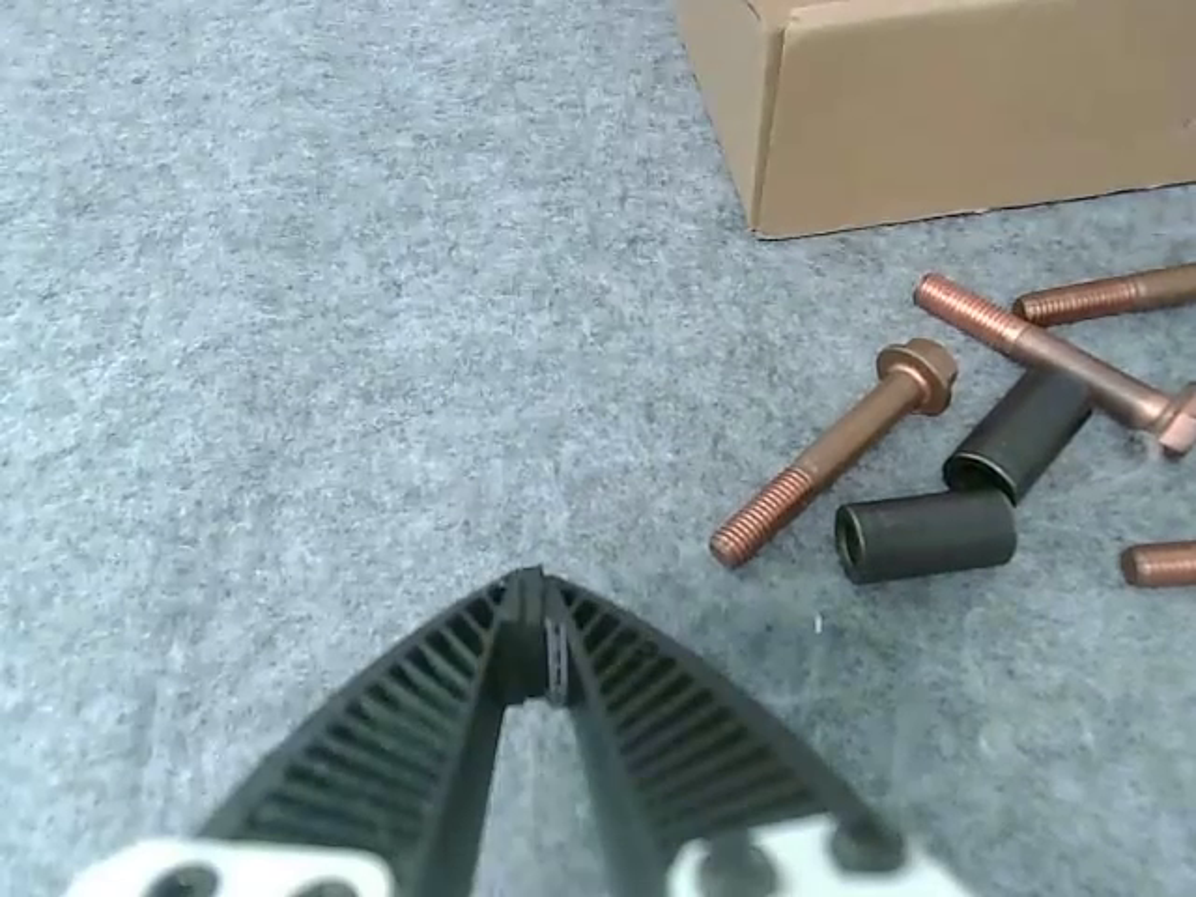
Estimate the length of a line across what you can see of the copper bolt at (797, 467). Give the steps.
True size ≈ 7.0 cm
Edges: (717, 529), (948, 354)
Size in the image = √((948 − 717)² + (529 − 354)²) = 290 px
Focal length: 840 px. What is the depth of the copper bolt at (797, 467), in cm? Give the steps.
Distance from the camera = focal length × true size / size in the image = 840 × 7.0 / 290 = 20.3 cm
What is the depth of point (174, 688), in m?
0.185
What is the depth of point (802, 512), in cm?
19.9
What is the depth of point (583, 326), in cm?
23.2
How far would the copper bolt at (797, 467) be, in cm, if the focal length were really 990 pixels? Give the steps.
Distance from the camera = focal length × true size / size in the image = 990 × 7.0 / 290 = 23.9 cm
